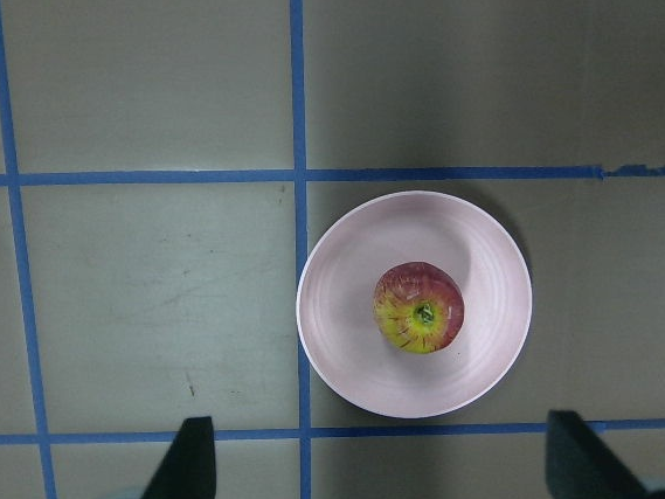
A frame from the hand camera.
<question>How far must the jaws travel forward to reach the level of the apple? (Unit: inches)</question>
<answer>9.8 inches</answer>
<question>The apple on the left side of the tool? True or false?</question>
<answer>False</answer>
